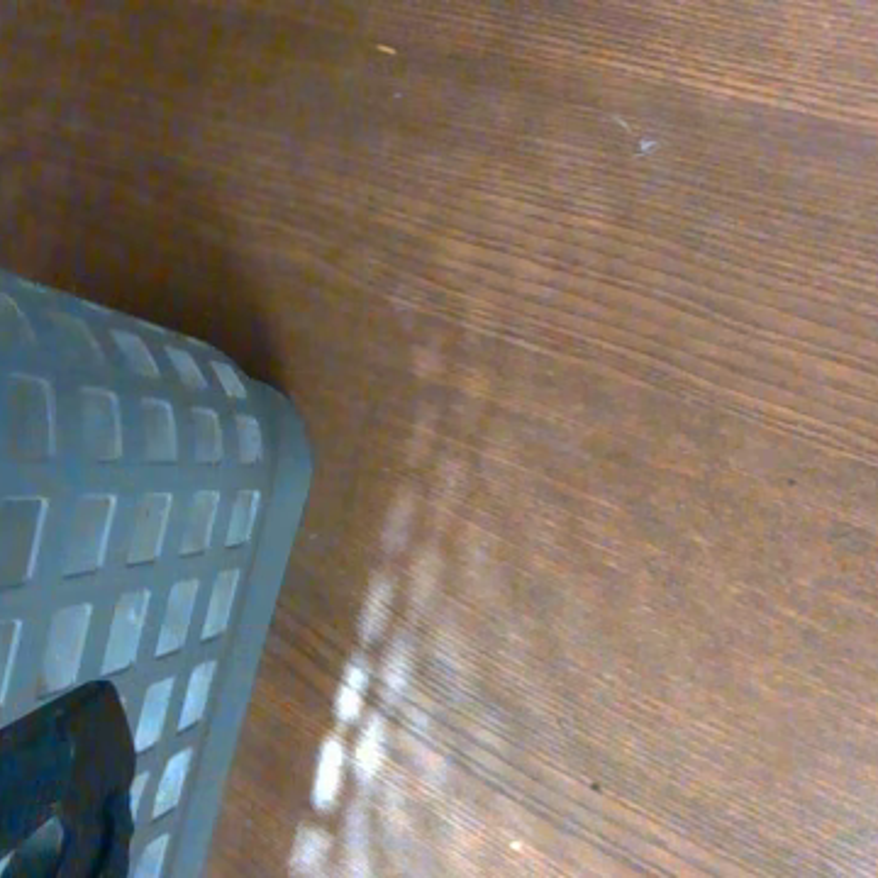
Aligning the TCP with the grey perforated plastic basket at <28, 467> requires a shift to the left.
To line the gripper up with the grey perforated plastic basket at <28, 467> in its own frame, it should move 12.7 centimetres left and 2.2 centimetres down.
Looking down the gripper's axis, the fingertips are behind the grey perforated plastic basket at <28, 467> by 10.6 centimetres.
